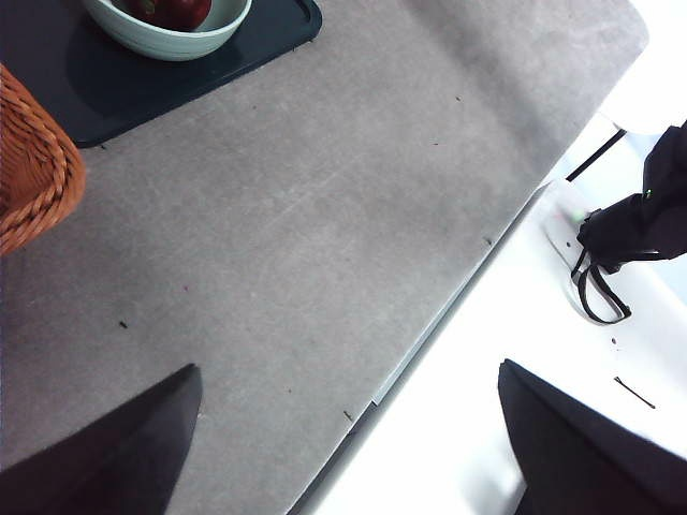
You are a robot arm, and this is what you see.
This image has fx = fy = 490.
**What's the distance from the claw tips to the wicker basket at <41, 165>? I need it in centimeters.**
22.5

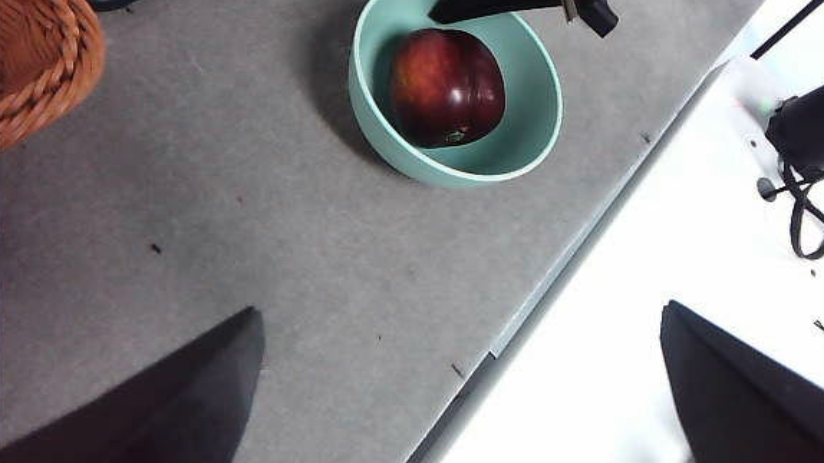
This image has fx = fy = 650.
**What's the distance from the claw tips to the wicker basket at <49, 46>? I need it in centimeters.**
22.1

